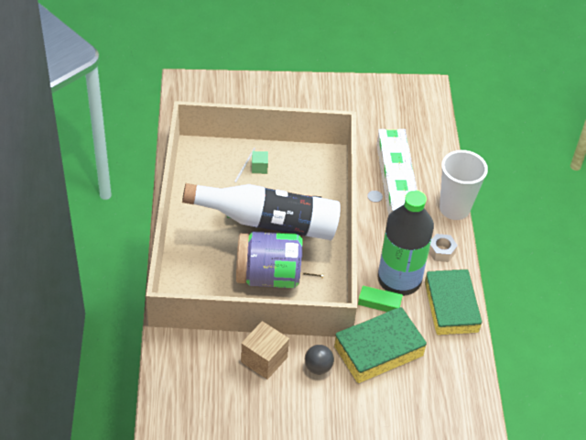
Checking: how far is the ball near x=319, y=359 from my camera right now? Answer in m.
1.60
Checking: how far is the block near x=259, y=162 from my camera right now? Answer in m.
1.85
Tell me the distance from the viewpoint to the nut near x=445, y=243. Answer in m.
1.79
For this image, determine the depth of the box near x=395, y=166. Answer in m.
1.85
From this vantage point, how far off is point x=336, y=138? Answer in m.
1.92
